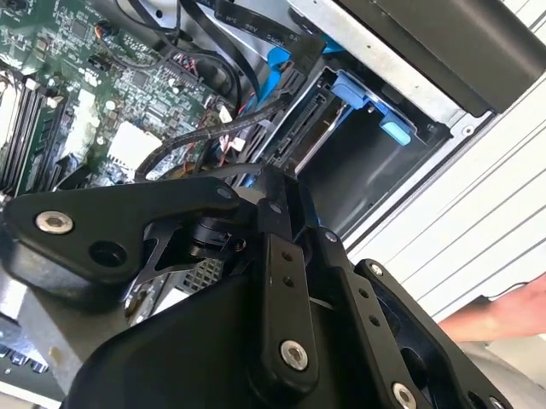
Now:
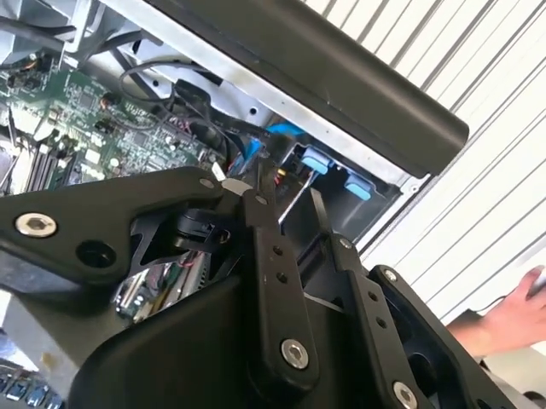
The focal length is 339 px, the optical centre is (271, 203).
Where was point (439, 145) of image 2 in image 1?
[510, 70]
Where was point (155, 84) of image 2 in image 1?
[159, 15]
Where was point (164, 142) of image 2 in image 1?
[166, 85]
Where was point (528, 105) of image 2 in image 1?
out of view
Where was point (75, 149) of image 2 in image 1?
[68, 89]
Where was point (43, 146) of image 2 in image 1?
[29, 80]
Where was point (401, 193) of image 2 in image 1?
[450, 137]
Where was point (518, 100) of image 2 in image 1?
out of view
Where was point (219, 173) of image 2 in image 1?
[228, 119]
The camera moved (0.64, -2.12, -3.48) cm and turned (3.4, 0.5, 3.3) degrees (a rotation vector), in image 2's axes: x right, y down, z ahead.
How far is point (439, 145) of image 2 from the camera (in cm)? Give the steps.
Match in image 1: (510, 70)
Lens distortion: small
With the camera's turn undone = (510, 70) rotated by (-3.4, -0.5, -3.3) degrees = (493, 80)
Disparity in y = 80 - 145 = -65 px
Pixels from centre = 80 - 203 = -123 px
Depth = (focal length * move down - pixels from centre * move ahead) / disparity = (339 * (-2.12) - (-123) * (-3.48)) / (-65) = (-718.68 - 428.04) / (-65) = -1146.72 / (-65) = 17.6 cm
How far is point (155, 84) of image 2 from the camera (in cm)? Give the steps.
Match in image 1: (159, 15)
Lens distortion: small
With the camera's turn undone = (159, 15) rotated by (-3.4, -0.5, -3.3) degrees = (149, 47)
Disparity in y = 47 - 84 = -37 px
Pixels from centre = 47 - 203 = -156 px
Depth = (focal length * move down - pixels from centre * move ahead) / disparity = (339 * (-2.12) - (-156) * (-3.48)) / (-37) = (-718.68 - 542.88) / (-37) = -1261.56 / (-37) = 34.1 cm
